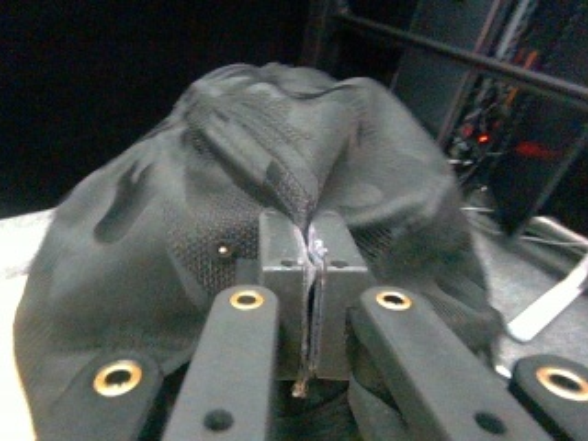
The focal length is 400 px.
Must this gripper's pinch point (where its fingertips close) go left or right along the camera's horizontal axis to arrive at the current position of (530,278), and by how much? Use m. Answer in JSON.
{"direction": "right", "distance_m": 0.934}

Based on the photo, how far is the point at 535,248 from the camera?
6.039 ft

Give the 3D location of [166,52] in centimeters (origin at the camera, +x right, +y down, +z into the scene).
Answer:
(-37.0, -48.7, 112.3)

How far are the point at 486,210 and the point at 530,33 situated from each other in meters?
0.78

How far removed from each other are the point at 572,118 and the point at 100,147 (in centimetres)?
155.5

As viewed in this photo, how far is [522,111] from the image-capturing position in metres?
1.81

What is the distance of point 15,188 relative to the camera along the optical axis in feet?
3.41

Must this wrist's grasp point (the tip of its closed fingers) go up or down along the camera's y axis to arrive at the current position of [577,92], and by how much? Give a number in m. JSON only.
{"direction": "up", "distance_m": 0.271}

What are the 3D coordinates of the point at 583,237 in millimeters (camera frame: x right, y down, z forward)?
(1276, 78, 1889)

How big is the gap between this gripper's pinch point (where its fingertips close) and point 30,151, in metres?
1.16

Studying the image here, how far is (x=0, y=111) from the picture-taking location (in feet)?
3.00

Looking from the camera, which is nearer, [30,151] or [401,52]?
[30,151]

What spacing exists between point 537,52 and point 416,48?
974mm

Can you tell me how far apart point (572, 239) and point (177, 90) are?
1.79 m

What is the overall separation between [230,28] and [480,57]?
2.329 feet

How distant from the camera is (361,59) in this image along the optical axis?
1386mm

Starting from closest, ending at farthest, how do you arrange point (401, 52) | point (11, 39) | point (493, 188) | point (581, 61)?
point (11, 39) < point (401, 52) < point (581, 61) < point (493, 188)

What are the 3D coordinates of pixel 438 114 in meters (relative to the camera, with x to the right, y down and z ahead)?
(0.482, -0.356, 1.393)

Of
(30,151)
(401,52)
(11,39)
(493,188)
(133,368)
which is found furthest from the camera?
(493,188)

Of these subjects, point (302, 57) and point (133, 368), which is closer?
point (133, 368)

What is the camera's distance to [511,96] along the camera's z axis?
5.917 feet

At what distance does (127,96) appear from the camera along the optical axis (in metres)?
1.12

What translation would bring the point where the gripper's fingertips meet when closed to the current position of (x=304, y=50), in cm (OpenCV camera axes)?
(3.5, -60.3, 129.4)

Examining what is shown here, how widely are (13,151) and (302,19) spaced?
100.0cm

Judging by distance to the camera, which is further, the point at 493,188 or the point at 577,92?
the point at 493,188

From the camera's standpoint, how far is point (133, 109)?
3.769 feet

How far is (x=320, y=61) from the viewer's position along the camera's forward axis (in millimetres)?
1391
